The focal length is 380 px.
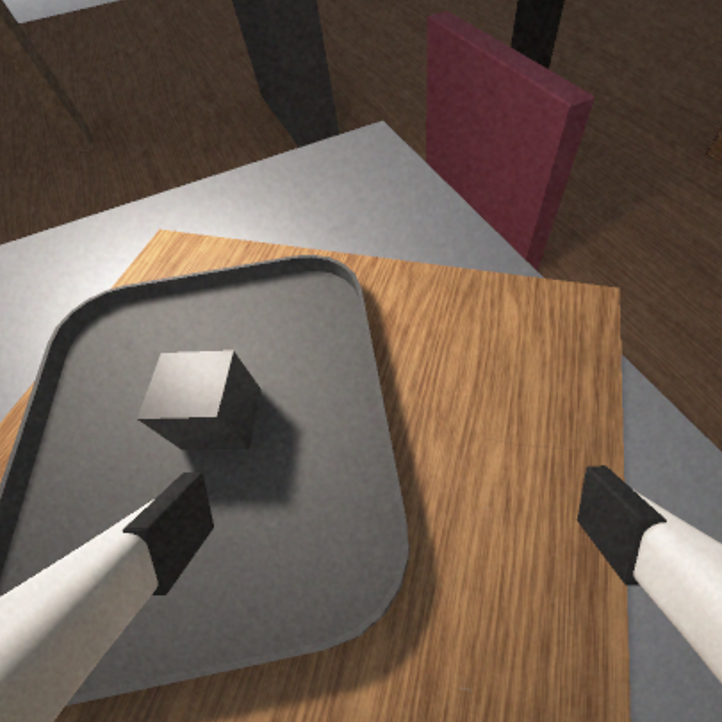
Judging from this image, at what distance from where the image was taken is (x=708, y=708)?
14.0cm

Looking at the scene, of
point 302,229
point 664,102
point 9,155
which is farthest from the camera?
point 9,155

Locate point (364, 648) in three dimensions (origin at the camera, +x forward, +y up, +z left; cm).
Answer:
(17.7, -14.7, -0.2)

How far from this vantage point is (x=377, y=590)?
189 millimetres

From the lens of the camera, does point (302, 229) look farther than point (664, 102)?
No

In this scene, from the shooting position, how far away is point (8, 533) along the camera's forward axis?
0.239 metres

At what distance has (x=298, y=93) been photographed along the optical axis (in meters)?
1.601

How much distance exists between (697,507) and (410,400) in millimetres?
182

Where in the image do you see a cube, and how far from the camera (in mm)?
[202,402], 223 mm

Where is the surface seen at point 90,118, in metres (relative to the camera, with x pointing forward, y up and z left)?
(2.227, 1.174, 1.319)

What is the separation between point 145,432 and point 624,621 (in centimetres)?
31.0

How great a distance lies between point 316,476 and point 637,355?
3.580 ft

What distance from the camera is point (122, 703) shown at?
18.2cm

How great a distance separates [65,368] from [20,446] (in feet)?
0.237

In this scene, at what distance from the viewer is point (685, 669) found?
15.0 centimetres

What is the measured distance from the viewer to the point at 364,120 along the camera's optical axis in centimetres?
190.5

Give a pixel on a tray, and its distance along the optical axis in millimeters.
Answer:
(268,498), 230 millimeters

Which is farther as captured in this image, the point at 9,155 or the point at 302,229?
the point at 9,155

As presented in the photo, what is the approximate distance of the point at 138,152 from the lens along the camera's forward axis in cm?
196.9
